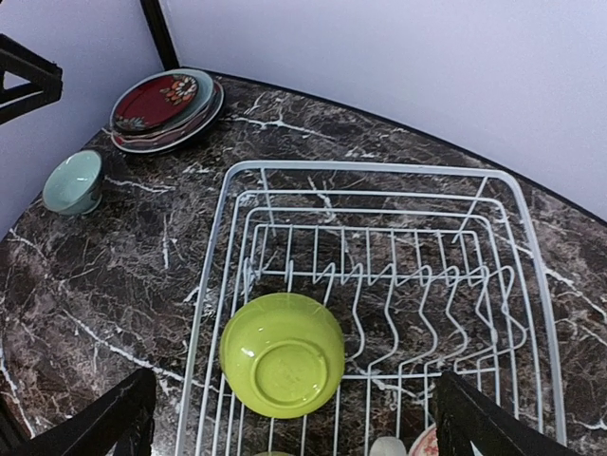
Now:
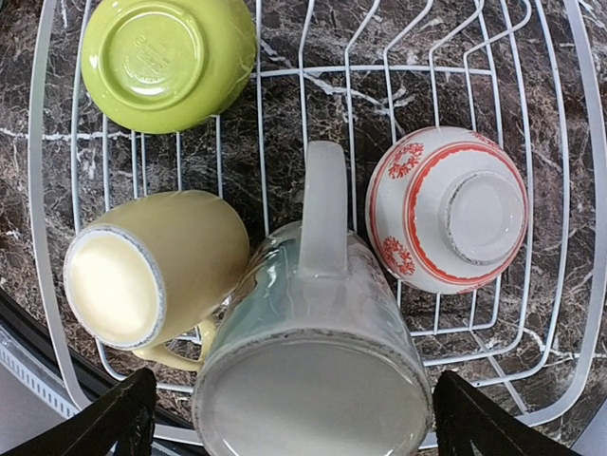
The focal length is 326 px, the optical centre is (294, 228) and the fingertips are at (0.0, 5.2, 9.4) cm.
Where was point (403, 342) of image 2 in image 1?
out of view
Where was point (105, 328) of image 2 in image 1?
out of view
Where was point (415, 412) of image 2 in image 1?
out of view
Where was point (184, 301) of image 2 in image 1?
out of view
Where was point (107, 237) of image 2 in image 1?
out of view
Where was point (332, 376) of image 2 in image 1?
out of view
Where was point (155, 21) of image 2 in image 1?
[294, 352]
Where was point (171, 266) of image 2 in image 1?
out of view
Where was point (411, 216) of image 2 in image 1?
out of view
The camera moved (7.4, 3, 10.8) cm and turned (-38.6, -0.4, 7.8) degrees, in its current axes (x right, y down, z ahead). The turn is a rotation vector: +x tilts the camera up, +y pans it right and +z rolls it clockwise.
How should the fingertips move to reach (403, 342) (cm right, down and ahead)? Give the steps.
In image 1: out of view, so can't triangulate
Estimated depth ≈ 8.6 cm
Right of the camera ≈ 3.1 cm
Down from the camera ≈ 3.2 cm
Offset = (right, down, depth) - fingertips = (3.1, 3.2, 8.6) - (0.0, 5.2, 9.4) = (3.1, -2.0, -0.8) cm
Between the fingers? no
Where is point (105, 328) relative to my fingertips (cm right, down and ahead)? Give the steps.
In image 1: out of view, so can't triangulate
Estimated depth ≈ 12.3 cm
Right of the camera ≈ -8.4 cm
Down from the camera ≈ 4.4 cm
Offset = (right, down, depth) - fingertips = (-8.4, 4.4, 12.3) - (0.0, 5.2, 9.4) = (-8.4, -0.8, 2.9) cm
Between the fingers? no
